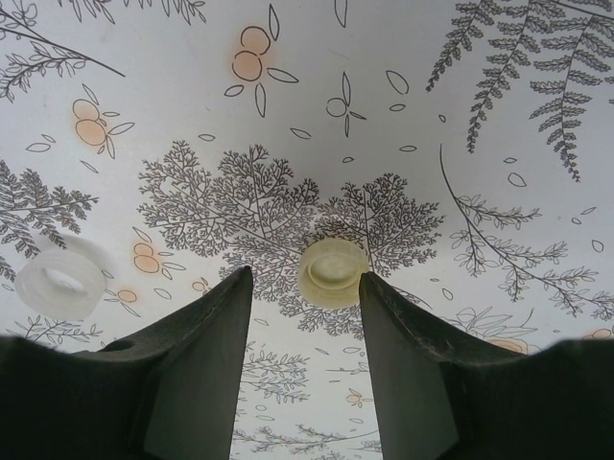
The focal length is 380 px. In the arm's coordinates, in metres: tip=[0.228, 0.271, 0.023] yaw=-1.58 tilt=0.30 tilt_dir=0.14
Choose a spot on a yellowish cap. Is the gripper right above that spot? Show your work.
Yellowish cap: at (332, 270)
Where the gripper would land: (305, 262)
Error right in the picture ~ 0.011 m
Error up in the picture ~ -0.005 m
Picture right, in the arm's axes = (cos(yaw), sin(yaw)) = (cos(-1.58), sin(-1.58)) = (-0.009, -1.000)
Picture up, in the arm's axes = (-sin(yaw), cos(yaw)) = (1.000, -0.009)
Move = error right * picture right + error up * picture up = 0.011 * (-0.009, -1.000) + (-0.005) * (1.000, -0.009) = (-0.005, -0.011) m
Goal = tip + move = (0.228, 0.271) + (-0.005, -0.011) = (0.223, 0.260) m
Length of the move = sqrt((-0.005)**2 + (-0.011)**2) = 0.012 m
Lined up (within 0.02 m)? 0.012 < 0.02, so yes
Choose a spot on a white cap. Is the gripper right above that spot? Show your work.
White cap: at (59, 280)
Where the gripper would land: (305, 262)
Error right in the picture ~ -0.104 m
Error up in the picture ~ -0.008 m
Picture right, in the arm's axes = (cos(yaw), sin(yaw)) = (cos(-1.58), sin(-1.58)) = (-0.009, -1.000)
Picture up, in the arm's axes = (-sin(yaw), cos(yaw)) = (1.000, -0.009)
Move = error right * picture right + error up * picture up = -0.104 * (-0.009, -1.000) + (-0.008) * (1.000, -0.009) = (-0.007, 0.104) m
Goal = tip + move = (0.228, 0.271) + (-0.007, 0.104) = (0.221, 0.375) m
Length of the move = sqrt((-0.007)**2 + 0.104**2) = 0.104 m
Lined up (within 0.02 m)? 0.104 >= 0.02, so no
